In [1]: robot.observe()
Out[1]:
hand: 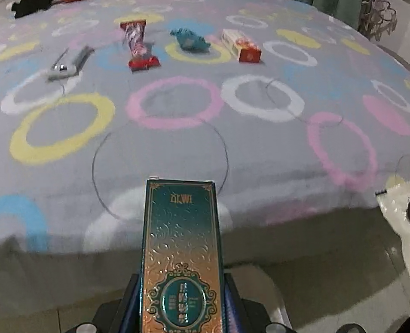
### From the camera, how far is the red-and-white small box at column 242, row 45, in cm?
36.3

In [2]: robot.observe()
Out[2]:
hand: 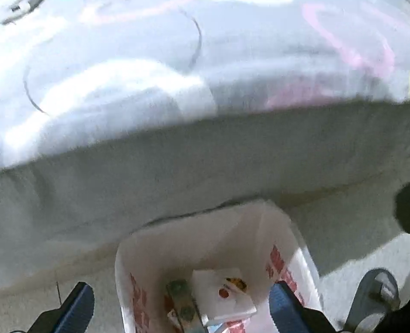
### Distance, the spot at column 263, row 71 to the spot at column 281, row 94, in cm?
1.6

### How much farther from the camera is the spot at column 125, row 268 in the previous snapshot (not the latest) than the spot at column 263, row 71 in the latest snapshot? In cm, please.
3.6

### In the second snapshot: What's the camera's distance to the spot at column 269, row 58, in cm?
14.2

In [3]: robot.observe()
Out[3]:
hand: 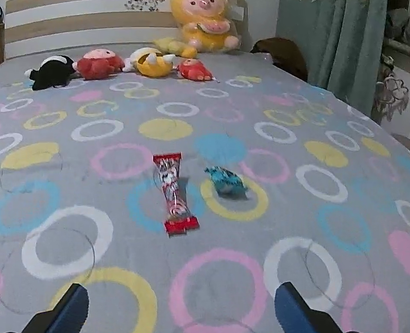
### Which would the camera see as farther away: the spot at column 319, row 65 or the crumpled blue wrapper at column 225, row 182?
spot at column 319, row 65

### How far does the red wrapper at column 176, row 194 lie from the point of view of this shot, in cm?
31.0

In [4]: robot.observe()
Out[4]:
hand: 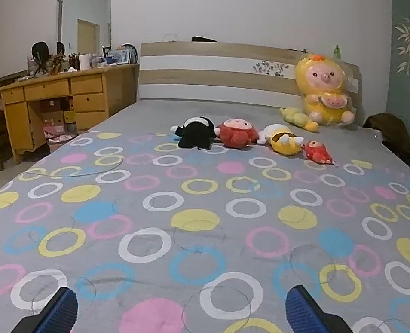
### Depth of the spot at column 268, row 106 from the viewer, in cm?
201.0

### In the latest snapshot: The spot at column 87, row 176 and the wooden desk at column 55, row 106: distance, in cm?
156.0

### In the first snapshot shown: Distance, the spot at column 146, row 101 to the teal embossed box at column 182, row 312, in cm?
21.1

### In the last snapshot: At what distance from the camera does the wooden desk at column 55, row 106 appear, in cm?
197.2

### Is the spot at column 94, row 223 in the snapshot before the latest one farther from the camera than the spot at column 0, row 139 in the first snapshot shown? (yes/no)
yes

